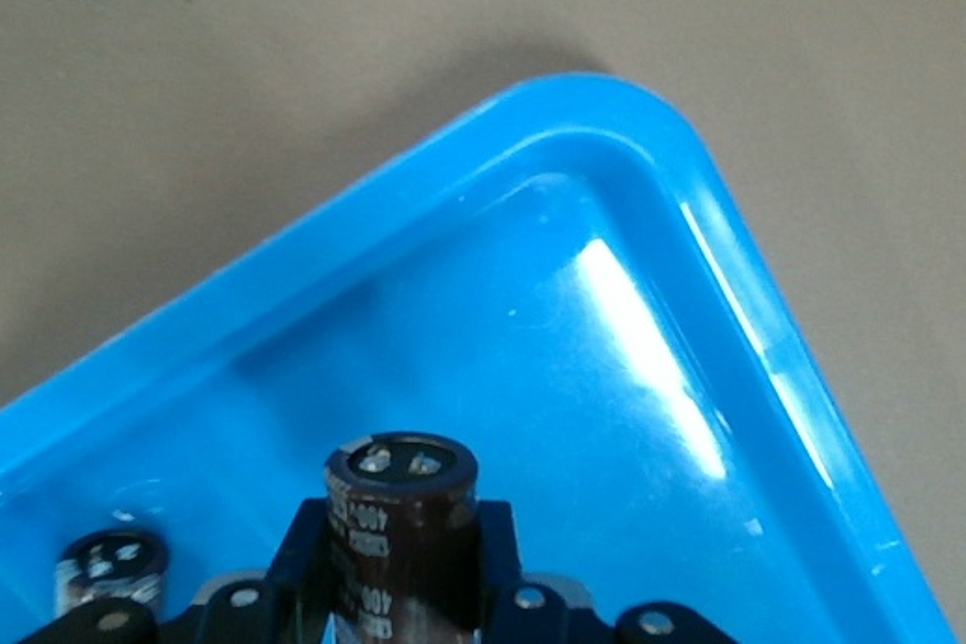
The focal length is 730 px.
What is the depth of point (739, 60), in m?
0.190
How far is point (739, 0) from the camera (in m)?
0.186
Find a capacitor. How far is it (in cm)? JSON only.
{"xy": [118, 560], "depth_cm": 20.7}
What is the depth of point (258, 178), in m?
0.196
